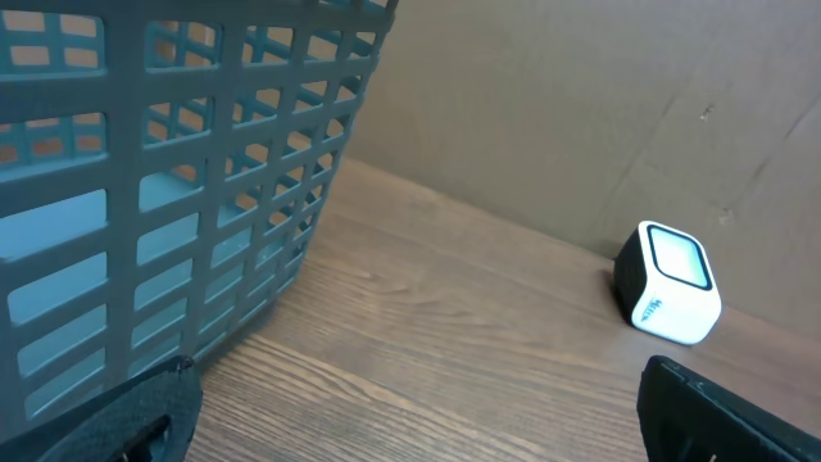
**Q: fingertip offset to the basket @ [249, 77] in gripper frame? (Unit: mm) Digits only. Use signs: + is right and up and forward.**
[-56, +57, +83]

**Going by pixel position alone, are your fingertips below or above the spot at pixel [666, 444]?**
above

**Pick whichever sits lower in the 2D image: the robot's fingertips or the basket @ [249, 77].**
the robot's fingertips

